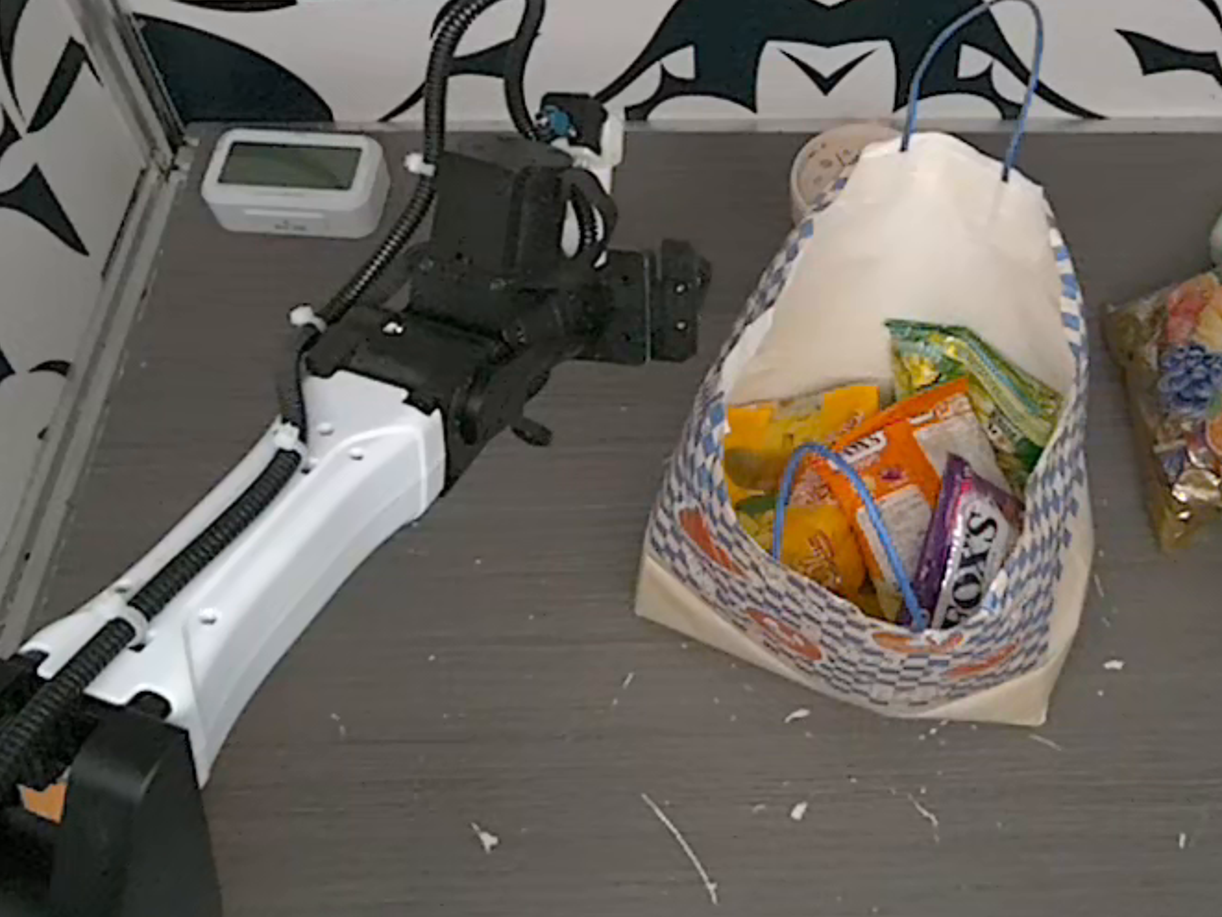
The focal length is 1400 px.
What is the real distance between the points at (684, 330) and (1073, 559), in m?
0.30
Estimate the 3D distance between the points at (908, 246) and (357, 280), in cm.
38.7
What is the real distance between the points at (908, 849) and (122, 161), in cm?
88.0
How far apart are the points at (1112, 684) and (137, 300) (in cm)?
84.0
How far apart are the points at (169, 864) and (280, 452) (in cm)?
14.9
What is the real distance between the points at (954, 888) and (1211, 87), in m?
0.74
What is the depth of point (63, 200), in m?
1.13
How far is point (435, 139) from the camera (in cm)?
65.0
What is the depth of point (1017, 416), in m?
0.93
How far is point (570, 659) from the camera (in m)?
0.93
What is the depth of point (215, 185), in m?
1.14
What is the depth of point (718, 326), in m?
0.83
